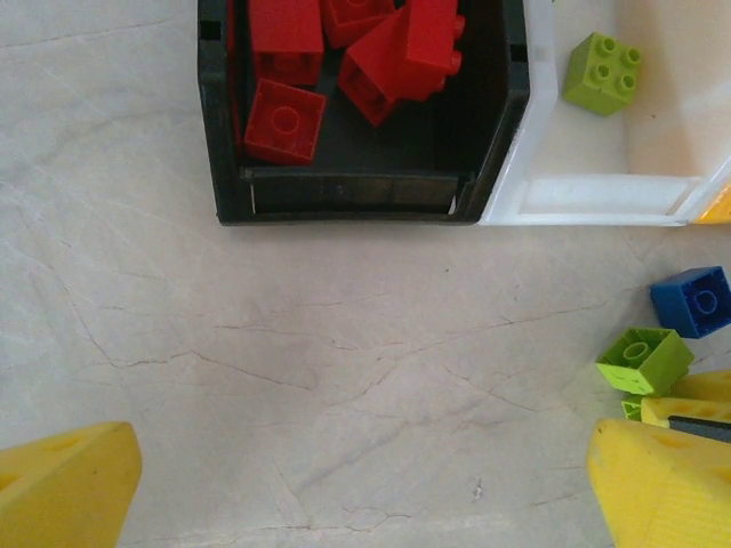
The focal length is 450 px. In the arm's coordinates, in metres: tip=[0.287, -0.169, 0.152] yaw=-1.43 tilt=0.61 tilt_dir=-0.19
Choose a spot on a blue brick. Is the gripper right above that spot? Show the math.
Blue brick: at (693, 300)
Going straight down, the gripper lands at: (301, 377)
Offset right in the picture ≈ 0.210 m
Offset up in the picture ≈ 0.038 m
Picture right, in the arm's axes = (cos(yaw), sin(yaw)) = (cos(-1.43), sin(-1.43)) = (0.140, -0.990)
Picture up, in the arm's axes = (-sin(yaw), cos(yaw)) = (0.990, 0.140)
Move = offset right × picture right + offset up × picture up = 0.210 × (0.140, -0.990) + 0.038 × (0.990, 0.140) = (0.067, -0.203) m
Target = tip + move = (0.287, -0.169) + (0.067, -0.203) = (0.354, -0.372) m
Distance to move = √(0.067² + (-0.203)²) = 0.214 m
Lined up (within 0.02 m)? 0.214 ≥ 0.02, so no
